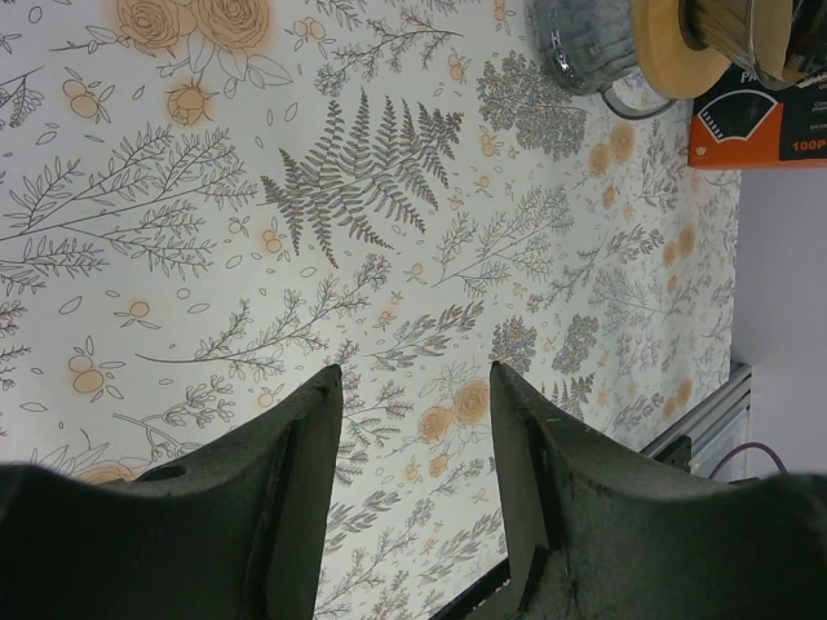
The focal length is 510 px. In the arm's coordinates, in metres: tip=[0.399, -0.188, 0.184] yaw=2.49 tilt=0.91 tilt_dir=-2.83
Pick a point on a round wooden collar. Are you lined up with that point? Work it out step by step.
Round wooden collar: pixel (681, 71)
Going straight down, the gripper lands at: (236, 306)
Error right in the picture ≈ 0.264 m
Error up in the picture ≈ 0.146 m
Picture right, in the arm's axes = (cos(yaw), sin(yaw)) = (cos(2.49), sin(2.49)) = (-0.795, 0.606)
Picture up, in the arm's axes = (-sin(yaw), cos(yaw)) = (-0.606, -0.795)
Move = error right × picture right + error up × picture up = 0.264 × (-0.795, 0.606) + 0.146 × (-0.606, -0.795) = (-0.298, 0.044) m
Target = tip + move = (0.399, -0.188) + (-0.298, 0.044) = (0.101, -0.144) m
Distance to move = √((-0.298)² + 0.044²) = 0.301 m
Lined up (within 0.02 m)? 0.301 ≥ 0.02, so no
